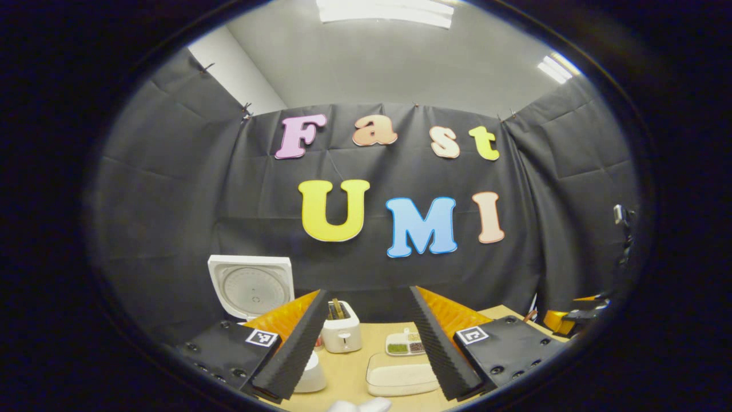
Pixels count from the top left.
(1) What distance is the rice cooker @ [251, 285] from the camera at, in inches? No need to be exact.
Solution: 18in
(2) What distance is the white toaster @ [341, 332] from the camera at, in inches? No need to be exact.
Solution: 19in
(3) What distance is the surface at [213, 180] from the camera at, in inches? No need to be exact.
Solution: 32in
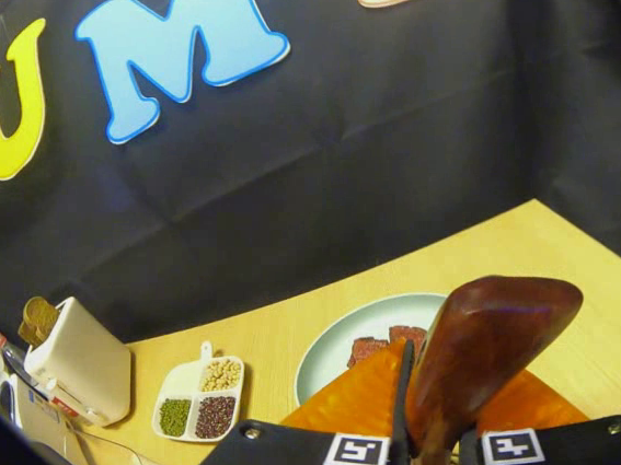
(4) What distance is the plate @ [344, 336] from the camera at, in inches? No need to be exact.
Solution: 15in
(5) What distance is the surface at [203, 253] from the camera at, in inches? No need to be exact.
Solution: 24in
(6) What distance is the surface at [275, 162] from the camera at, in inches? No need to be exact.
Solution: 21in
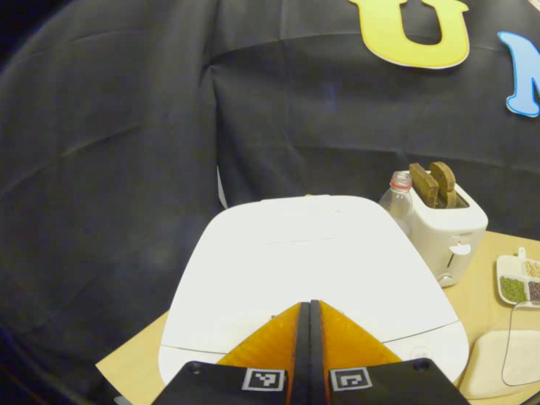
(7) What distance is the surface at [348, 363] from the camera at, in inches? No need to be exact.
Solution: 3in
(8) What distance is the surface at [256, 117] from the camera at, in inches? No need to be exact.
Solution: 31in
(9) What distance is the surface at [454, 169] from the camera at, in inches? No need to be exact.
Solution: 21in
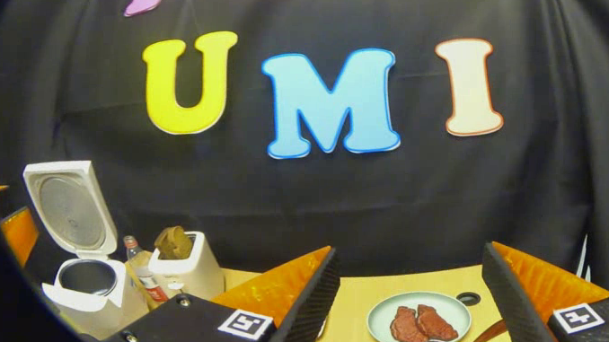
(10) What distance is the surface at [295, 275] from the camera at, in inches? No need to be exact.
Solution: 5in
(11) What distance is the surface at [516, 65] from the camera at, in inches? No need to be exact.
Solution: 25in
(12) What distance is the surface at [503, 189] from the camera at, in inches? No need to be exact.
Solution: 27in
